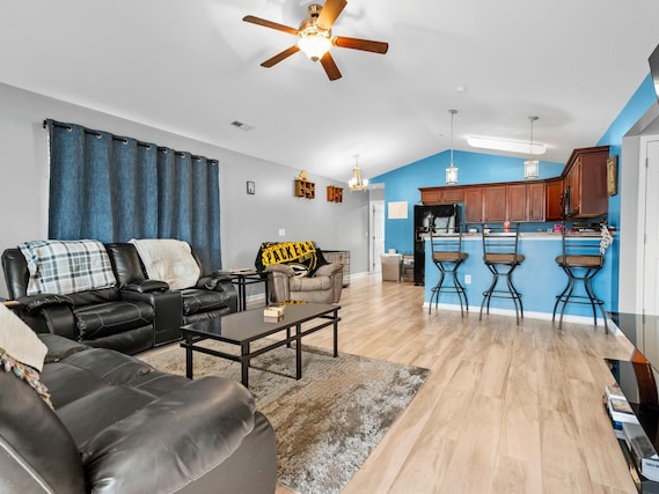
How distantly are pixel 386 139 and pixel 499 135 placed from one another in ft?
6.21

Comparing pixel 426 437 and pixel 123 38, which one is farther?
pixel 123 38

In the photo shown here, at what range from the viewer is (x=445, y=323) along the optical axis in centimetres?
386

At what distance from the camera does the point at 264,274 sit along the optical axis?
15.4 ft

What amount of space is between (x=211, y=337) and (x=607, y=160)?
4418 mm

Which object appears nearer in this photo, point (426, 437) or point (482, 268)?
point (426, 437)

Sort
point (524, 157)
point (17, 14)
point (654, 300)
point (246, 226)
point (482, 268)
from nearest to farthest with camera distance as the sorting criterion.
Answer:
1. point (17, 14)
2. point (654, 300)
3. point (482, 268)
4. point (246, 226)
5. point (524, 157)

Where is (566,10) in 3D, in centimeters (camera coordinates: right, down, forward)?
(155, -154, 211)

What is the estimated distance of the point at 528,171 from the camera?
4179 mm

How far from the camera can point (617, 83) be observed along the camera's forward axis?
2.83 metres

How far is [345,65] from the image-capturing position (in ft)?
11.5

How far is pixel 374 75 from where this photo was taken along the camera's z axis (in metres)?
3.72

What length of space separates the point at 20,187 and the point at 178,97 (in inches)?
66.2

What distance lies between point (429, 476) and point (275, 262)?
4032mm

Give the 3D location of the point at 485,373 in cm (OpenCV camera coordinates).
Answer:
(117, 94, 243)

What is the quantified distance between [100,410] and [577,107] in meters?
4.67

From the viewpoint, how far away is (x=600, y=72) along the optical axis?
8.95ft

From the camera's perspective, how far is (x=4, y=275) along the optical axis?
296 centimetres

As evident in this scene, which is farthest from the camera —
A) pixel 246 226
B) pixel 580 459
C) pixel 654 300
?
pixel 246 226

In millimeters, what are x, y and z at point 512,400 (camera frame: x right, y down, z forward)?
(1137, 954, 2021)

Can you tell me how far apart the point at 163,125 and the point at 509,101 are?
411cm

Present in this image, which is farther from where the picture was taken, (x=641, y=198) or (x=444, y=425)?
(x=641, y=198)

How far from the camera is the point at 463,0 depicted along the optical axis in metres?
2.20
